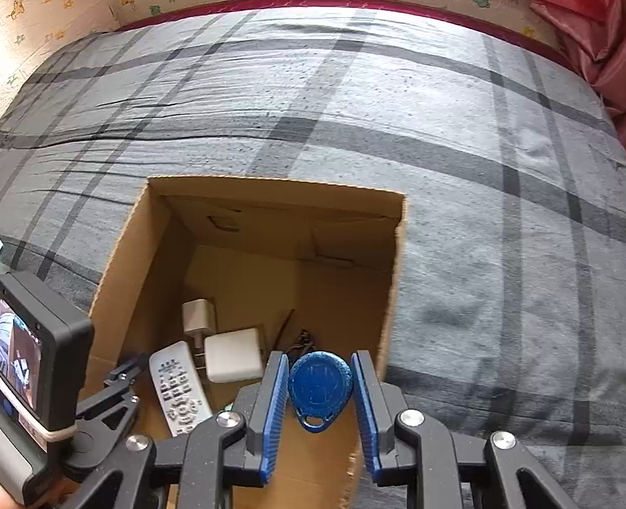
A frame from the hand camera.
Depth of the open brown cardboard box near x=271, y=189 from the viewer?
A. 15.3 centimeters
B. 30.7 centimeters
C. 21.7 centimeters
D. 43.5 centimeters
C
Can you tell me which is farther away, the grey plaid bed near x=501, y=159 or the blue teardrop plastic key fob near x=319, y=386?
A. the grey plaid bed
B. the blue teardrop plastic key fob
A
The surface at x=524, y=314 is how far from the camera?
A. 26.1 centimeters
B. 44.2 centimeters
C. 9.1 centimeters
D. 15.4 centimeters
A
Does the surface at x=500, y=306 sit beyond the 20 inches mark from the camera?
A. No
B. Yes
A
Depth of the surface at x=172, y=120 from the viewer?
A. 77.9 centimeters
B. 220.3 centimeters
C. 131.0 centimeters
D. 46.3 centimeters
D
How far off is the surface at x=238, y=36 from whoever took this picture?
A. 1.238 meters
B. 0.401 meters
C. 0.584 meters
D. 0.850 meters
C
